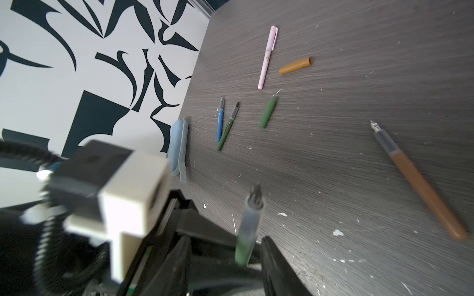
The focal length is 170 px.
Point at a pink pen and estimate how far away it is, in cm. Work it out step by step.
Pixel: (274, 30)
Opposite edges: (261, 89), (274, 26)
Size in the image = sqrt((274 - 261)^2 + (89 - 26)^2) = 64 px
True size: about 13.7 cm
Distance = focal length * true size / size in the image = 170 * 13.7 / 64 = 36.4 cm
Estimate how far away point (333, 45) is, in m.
0.270
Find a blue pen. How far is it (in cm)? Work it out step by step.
Pixel: (221, 104)
Opposite edges: (219, 141), (221, 95)
Size in the image = sqrt((221 - 219)^2 + (141 - 95)^2) = 46 px
True size: about 12.3 cm
Distance = focal length * true size / size in the image = 170 * 12.3 / 46 = 45.5 cm
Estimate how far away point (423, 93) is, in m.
0.184
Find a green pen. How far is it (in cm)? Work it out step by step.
Pixel: (236, 108)
Opposite edges: (218, 150), (239, 101)
Size in the image = sqrt((239 - 218)^2 + (150 - 101)^2) = 53 px
True size: about 12.4 cm
Distance = focal length * true size / size in the image = 170 * 12.4 / 53 = 39.8 cm
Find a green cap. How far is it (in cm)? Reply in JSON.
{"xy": [270, 106], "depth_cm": 32.4}
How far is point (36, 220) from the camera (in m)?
0.092
